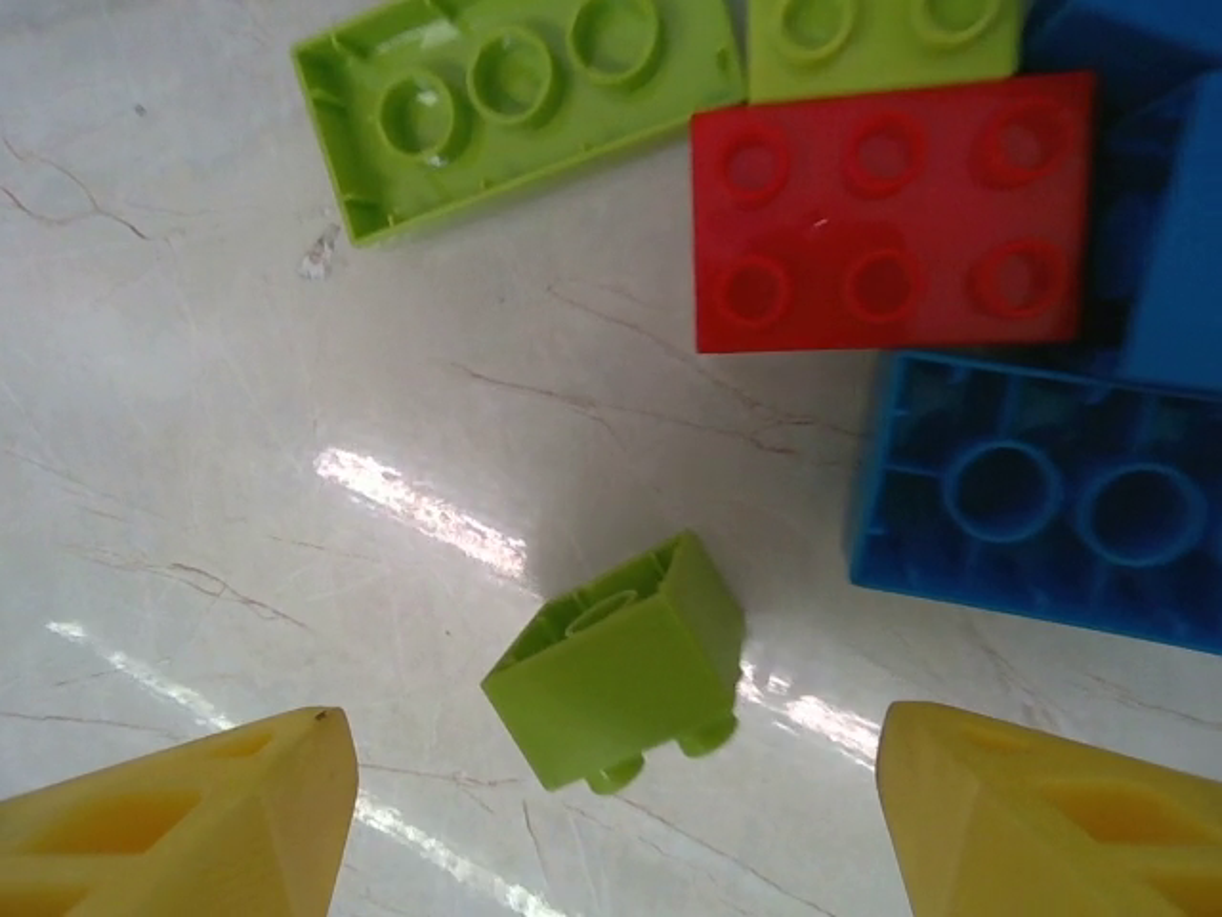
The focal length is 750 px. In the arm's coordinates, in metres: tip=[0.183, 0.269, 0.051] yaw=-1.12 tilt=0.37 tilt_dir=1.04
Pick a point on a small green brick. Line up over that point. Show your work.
Small green brick: at (615, 661)
Spot straight below the gripper: (629, 706)
Error right in the picture ~ -0.002 m
Error up in the picture ~ 0.007 m
Picture right, in the arm's axes = (cos(yaw), sin(yaw)) = (cos(-1.12), sin(-1.12)) = (0.436, -0.900)
Picture up, in the arm's axes = (-sin(yaw), cos(yaw)) = (0.900, 0.436)
Move = error right * picture right + error up * picture up = -0.002 * (0.436, -0.900) + 0.007 * (0.900, 0.436) = (0.005, 0.005) m
Goal = tip + move = (0.183, 0.269) + (0.005, 0.005) = (0.188, 0.274) m
Length of the move = sqrt(0.005**2 + 0.005**2) = 0.007 m
Lined up before the move (within 0.02 m)? 0.007 < 0.02, so yes
